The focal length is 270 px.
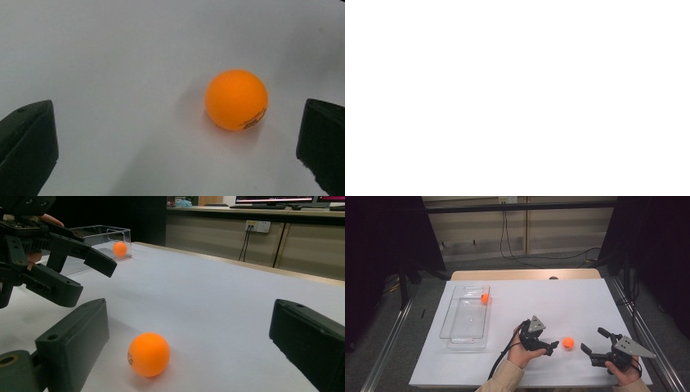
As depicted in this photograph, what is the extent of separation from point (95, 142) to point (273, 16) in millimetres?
237

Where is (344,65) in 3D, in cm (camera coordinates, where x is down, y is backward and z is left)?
(-3.1, -26.4, -16.2)

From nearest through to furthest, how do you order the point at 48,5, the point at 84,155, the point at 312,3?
the point at 84,155, the point at 48,5, the point at 312,3

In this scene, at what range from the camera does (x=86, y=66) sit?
20.4 cm

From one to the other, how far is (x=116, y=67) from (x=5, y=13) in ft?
0.394

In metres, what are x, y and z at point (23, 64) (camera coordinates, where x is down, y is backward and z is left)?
(-0.026, -0.194, 0.114)

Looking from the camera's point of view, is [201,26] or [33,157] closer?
[33,157]

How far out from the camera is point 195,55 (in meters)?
0.234

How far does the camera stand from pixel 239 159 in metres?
0.178

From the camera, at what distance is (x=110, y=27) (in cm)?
23.9

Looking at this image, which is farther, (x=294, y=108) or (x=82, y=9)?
(x=82, y=9)

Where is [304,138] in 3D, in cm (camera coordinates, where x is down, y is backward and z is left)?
(1.2, -8.4, -4.0)

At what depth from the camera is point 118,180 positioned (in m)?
0.154

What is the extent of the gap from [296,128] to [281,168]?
0.040 metres

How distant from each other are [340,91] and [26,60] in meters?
0.262

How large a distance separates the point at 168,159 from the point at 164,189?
1.9 cm

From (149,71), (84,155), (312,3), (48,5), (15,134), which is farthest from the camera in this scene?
(312,3)

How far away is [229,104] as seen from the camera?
165 mm

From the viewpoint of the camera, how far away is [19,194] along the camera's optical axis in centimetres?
6.7

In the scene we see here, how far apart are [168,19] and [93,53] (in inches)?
3.44

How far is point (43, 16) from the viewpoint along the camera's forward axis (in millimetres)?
233

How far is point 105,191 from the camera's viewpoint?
148 mm

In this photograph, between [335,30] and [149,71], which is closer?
[149,71]
